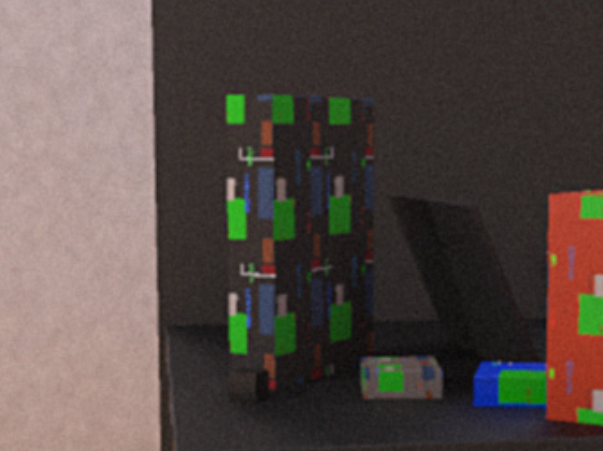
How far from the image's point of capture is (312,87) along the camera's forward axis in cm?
195.9

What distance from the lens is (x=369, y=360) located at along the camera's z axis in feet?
4.754

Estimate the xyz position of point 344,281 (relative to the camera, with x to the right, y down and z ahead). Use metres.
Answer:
(0.045, 0.059, 1.553)

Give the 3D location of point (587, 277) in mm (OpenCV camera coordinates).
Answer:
(245, 44, 1246)

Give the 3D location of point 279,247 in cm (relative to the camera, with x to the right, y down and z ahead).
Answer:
(-2.1, 2.1, 144.2)

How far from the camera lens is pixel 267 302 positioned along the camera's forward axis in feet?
4.726

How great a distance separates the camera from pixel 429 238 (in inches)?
64.95

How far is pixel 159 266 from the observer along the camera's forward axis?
6.408ft

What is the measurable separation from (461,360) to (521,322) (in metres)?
0.170

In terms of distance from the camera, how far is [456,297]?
1.649m

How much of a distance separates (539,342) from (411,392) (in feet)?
1.096

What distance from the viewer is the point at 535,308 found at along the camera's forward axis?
2007mm

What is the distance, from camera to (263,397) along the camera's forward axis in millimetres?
1383

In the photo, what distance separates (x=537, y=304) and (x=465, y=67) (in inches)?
13.33

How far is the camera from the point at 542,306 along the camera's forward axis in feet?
6.588
